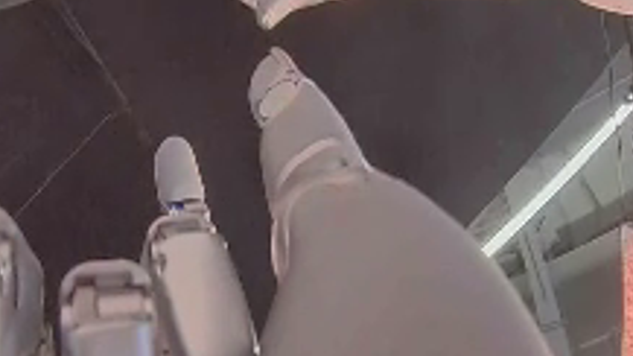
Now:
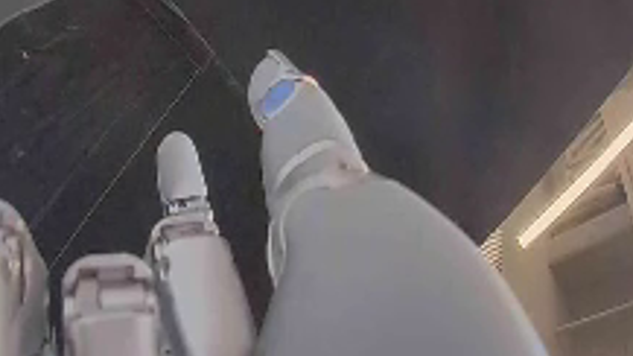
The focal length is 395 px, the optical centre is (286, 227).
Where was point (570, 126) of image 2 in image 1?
[472, 204]
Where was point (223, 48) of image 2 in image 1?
[134, 95]
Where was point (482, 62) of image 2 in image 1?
[389, 139]
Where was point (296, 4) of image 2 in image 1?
[210, 62]
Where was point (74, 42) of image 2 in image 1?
out of view
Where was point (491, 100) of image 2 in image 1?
[396, 176]
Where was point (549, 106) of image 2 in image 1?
[453, 184]
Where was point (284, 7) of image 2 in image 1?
[198, 64]
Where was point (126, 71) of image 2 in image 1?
[33, 108]
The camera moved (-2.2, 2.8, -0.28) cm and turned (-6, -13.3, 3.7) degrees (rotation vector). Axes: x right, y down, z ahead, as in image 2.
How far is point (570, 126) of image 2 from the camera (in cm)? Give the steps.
Same point in image 1: (472, 204)
Lens distortion: too large to triangulate
Depth ≈ 109.5 cm
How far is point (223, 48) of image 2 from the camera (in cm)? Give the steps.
Same point in image 1: (134, 95)
Lens distortion: too large to triangulate
Depth ≈ 104.8 cm
